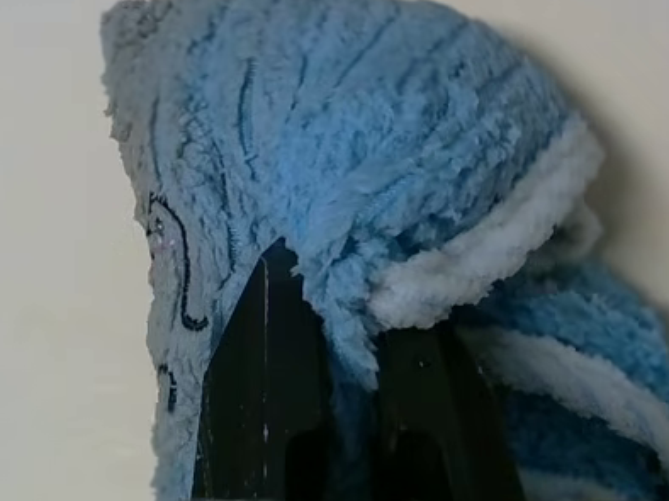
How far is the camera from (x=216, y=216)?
113mm

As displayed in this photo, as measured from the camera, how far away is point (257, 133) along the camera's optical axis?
0.373 ft

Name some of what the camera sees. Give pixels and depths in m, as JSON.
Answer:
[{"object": "cloth", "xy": [320, 145], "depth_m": 0.107}]

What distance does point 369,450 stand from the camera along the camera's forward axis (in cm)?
9.0

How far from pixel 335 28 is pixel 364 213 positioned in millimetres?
39

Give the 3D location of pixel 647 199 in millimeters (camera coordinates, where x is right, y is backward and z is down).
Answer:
(60, -133, -10)

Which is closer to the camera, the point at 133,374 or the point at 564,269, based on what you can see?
the point at 564,269

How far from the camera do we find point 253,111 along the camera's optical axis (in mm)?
115

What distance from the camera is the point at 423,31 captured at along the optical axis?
0.377 ft

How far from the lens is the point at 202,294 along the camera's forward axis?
114mm

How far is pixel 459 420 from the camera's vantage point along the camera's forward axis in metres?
0.08

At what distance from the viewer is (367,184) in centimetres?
10.1

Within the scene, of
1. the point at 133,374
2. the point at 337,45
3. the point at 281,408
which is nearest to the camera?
the point at 281,408

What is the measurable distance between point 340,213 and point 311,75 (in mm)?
29

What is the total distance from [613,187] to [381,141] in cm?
5.9

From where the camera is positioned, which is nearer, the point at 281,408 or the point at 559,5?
the point at 281,408

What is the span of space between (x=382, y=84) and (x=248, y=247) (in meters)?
0.03

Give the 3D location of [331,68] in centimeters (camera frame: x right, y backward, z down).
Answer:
(-0.1, -11.3, -3.1)
